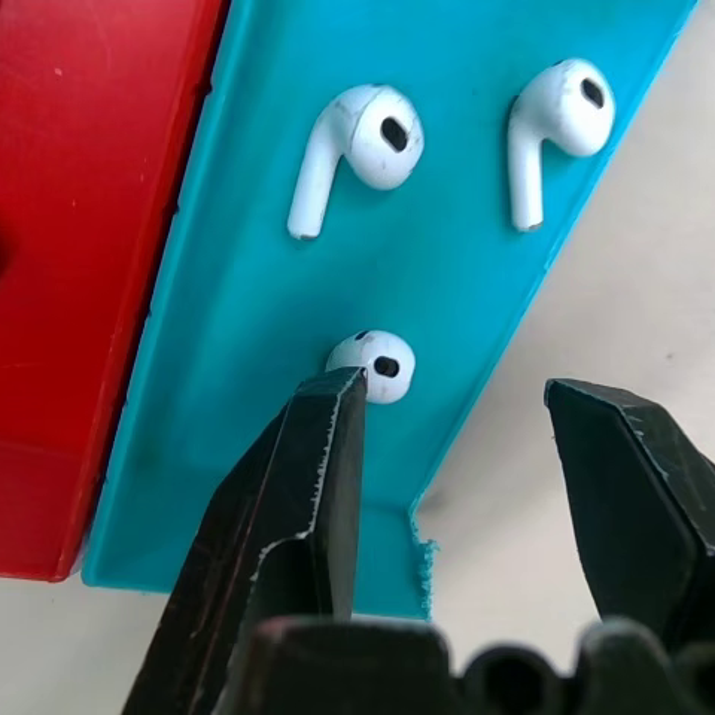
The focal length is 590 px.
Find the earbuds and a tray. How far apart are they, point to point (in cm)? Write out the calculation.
Earbuds: at (368, 362), depth ~ 12.6 cm
Tray: at (440, 298), depth ~ 13.2 cm
Gap across the image ~ 2.1 cm
Depth gap = 13.2 - 12.6 = 0.6 cm
Straight-line distance = sqrt(gap across the image**2 + depth gap**2) = sqrt(2.1**2 + 0.6**2) = 2.2 cm
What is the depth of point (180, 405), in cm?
12.8
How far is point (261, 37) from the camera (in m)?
0.099
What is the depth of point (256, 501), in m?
0.065
